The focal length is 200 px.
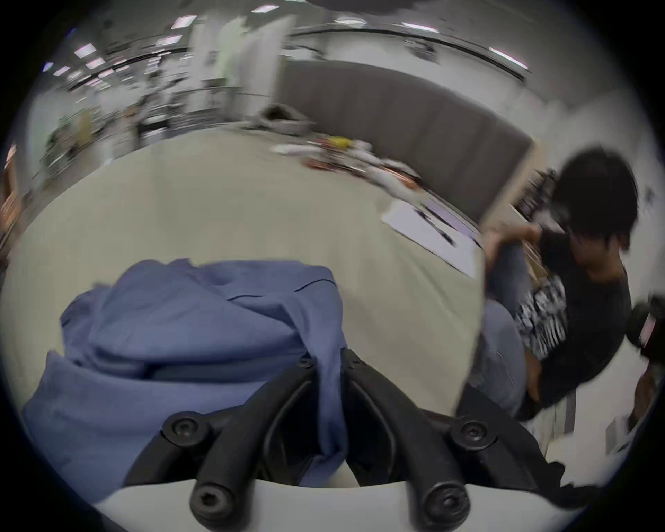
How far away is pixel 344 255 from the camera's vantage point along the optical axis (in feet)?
0.821

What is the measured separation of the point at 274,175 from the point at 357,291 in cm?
28.8

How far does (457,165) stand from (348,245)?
0.504 metres

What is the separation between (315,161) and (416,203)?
0.871 ft

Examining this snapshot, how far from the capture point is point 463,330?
216 mm

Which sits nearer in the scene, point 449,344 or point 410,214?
point 449,344

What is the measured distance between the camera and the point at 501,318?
0.774 feet

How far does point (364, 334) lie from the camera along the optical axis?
18.5 centimetres

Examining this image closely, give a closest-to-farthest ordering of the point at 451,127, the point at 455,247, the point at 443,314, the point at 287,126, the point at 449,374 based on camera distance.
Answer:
the point at 449,374, the point at 443,314, the point at 455,247, the point at 451,127, the point at 287,126

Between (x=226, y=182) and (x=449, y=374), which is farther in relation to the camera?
(x=226, y=182)

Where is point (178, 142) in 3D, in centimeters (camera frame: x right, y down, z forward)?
(-49.4, -39.9, 41.9)

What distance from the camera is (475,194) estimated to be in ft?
1.588

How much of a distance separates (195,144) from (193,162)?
170mm

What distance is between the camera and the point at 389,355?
175mm

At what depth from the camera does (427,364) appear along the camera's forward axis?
175 mm

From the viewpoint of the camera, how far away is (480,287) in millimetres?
287

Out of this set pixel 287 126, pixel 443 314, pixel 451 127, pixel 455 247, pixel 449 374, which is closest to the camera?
pixel 449 374

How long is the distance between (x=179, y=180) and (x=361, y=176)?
41.4 centimetres

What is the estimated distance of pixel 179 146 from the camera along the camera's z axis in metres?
0.399

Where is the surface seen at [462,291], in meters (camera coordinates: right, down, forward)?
(0.207, 0.038, 0.268)

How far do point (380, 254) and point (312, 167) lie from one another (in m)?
0.284

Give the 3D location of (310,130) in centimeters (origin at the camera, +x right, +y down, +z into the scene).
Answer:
(-8.9, -55.4, 66.9)

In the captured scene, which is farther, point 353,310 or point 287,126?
point 287,126
